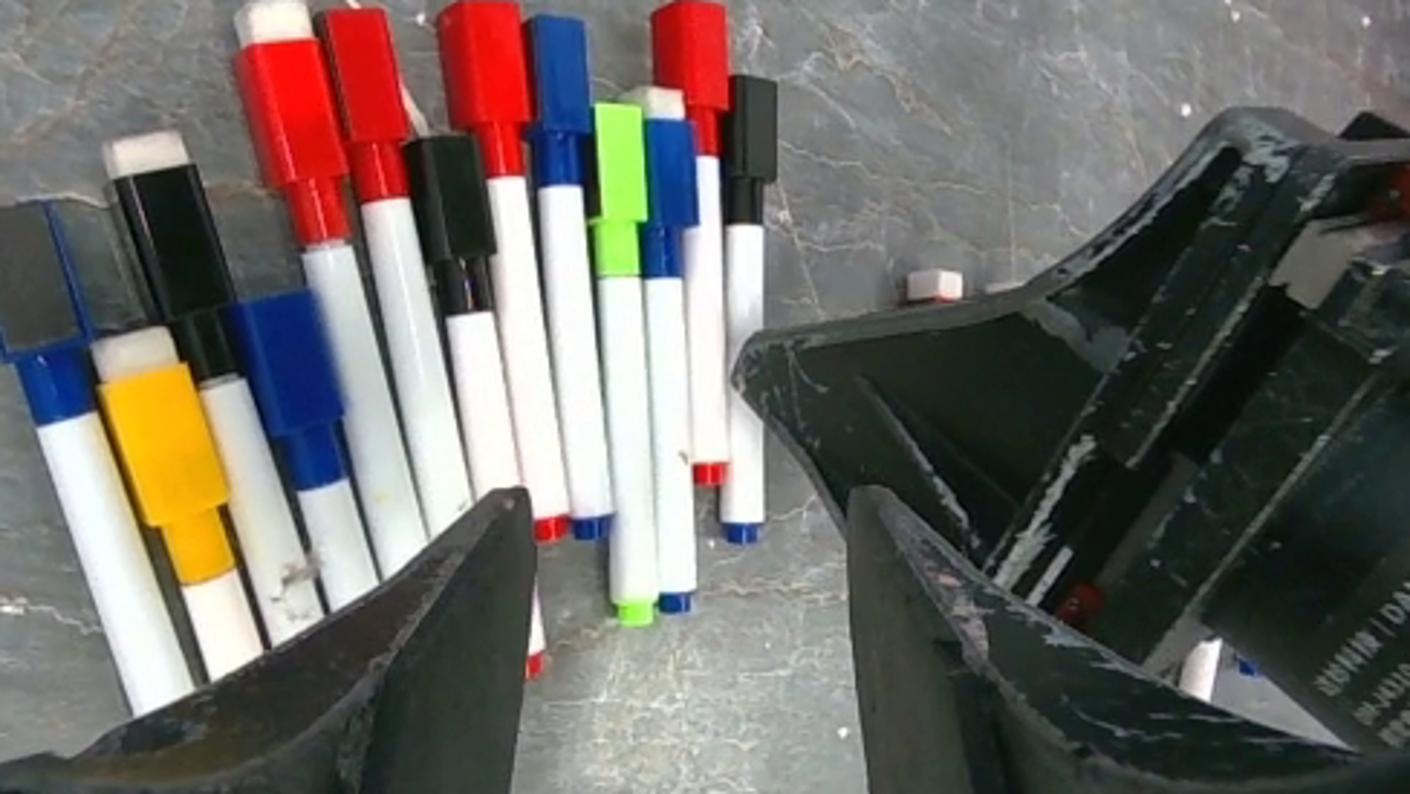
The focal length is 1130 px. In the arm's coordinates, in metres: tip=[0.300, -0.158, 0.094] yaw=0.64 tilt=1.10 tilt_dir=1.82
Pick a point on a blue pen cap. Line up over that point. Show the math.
Blue pen cap: at (278, 330)
Going straight down, the gripper lands at: (429, 504)
Error right in the picture ≈ -0.033 m
Error up in the picture ≈ 0.029 m
Picture right, in the arm's axes = (cos(yaw), sin(yaw)) = (cos(0.64), sin(0.64)) = (0.802, 0.597)
Picture up, in the arm's axes = (-sin(yaw), cos(yaw)) = (-0.597, 0.802)
Move = error right * picture right + error up * picture up = -0.033 * (0.802, 0.597) + 0.029 * (-0.597, 0.802) = (-0.044, 0.004) m
Target = tip + move = (0.300, -0.158) + (-0.044, 0.004) = (0.256, -0.154) m
Distance to move = sqrt((-0.044)^2 + 0.004^2) = 0.044 m
Lined up before the move (within 0.02 m)? 0.044 >= 0.02, so no
